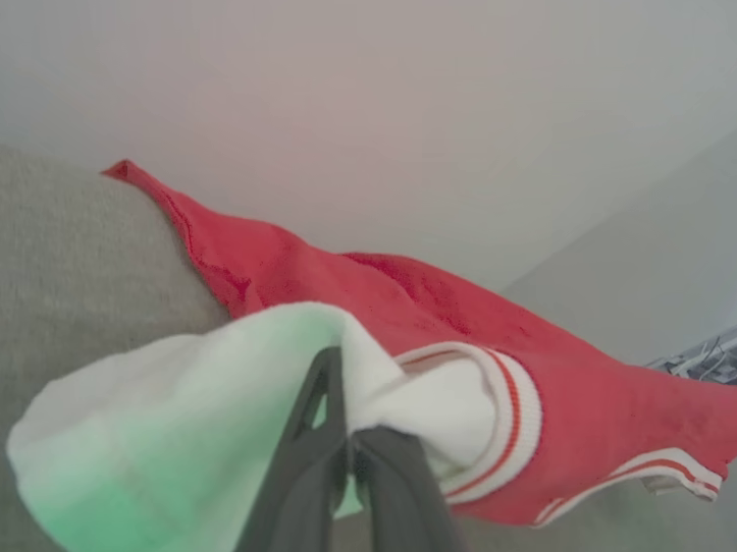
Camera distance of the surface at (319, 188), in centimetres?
approximately 49.6 cm

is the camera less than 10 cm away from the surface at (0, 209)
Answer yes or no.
no

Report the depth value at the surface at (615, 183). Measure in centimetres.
approximately 61.7 cm

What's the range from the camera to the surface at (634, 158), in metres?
approximately 0.593 m

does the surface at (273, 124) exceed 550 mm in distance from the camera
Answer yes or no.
no

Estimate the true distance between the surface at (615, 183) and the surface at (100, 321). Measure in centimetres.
approximately 59.8 cm

